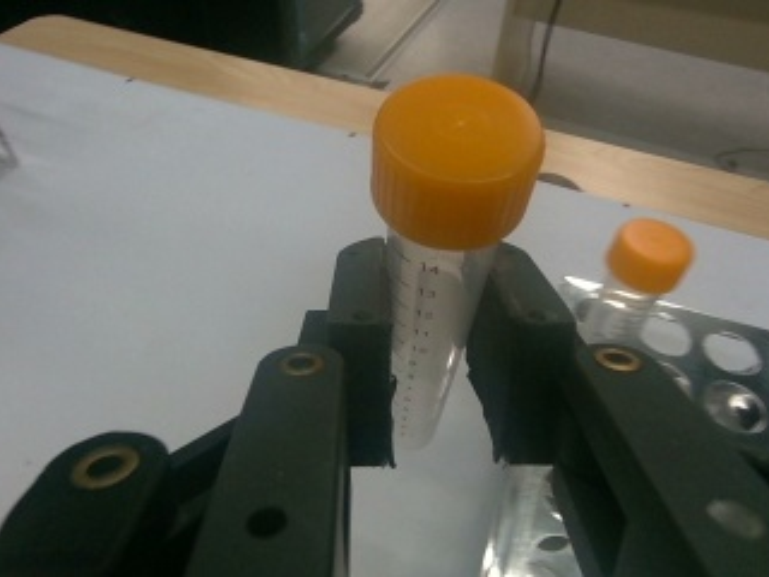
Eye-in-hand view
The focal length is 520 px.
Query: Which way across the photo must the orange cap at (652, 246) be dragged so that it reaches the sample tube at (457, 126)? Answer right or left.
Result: Left
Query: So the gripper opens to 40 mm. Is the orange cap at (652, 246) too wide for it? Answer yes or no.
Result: No
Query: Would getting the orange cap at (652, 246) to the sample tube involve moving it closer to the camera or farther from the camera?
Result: Closer
